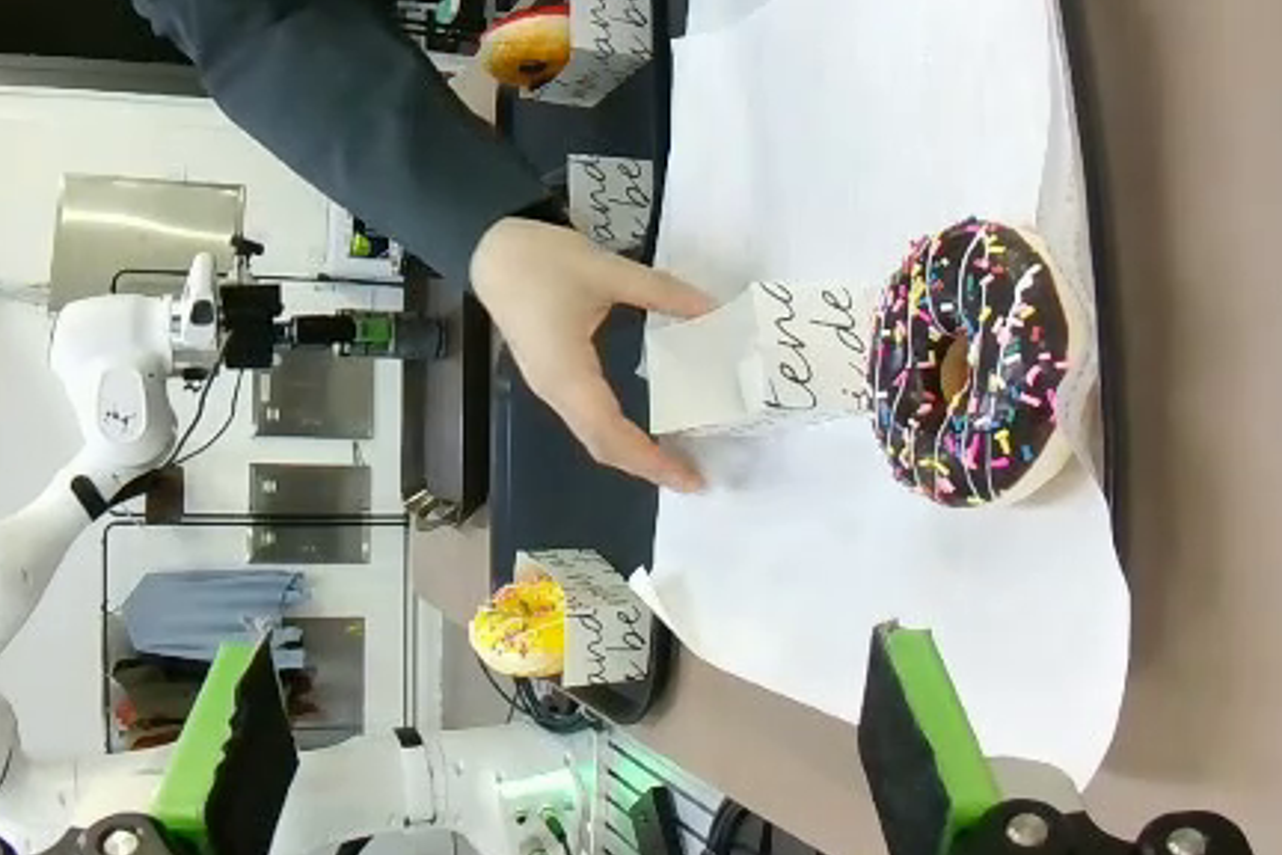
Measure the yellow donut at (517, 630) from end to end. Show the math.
Real span ~ 5.6 cm
Opposite edges: (517, 583), (517, 675)
Span in pixels = 675 - 583 = 92 px
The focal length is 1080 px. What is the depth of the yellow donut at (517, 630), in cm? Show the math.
Distance = focal length * real span / span in pixels = 1080 * 5.6 / 92 = 65.7 cm
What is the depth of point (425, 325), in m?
1.060
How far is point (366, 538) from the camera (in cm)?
413.2
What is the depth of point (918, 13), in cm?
36.1
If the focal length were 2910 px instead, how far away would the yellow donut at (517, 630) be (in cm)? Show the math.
Distance = focal length * real span / span in pixels = 2910 * 5.6 / 92 = 177.1 cm
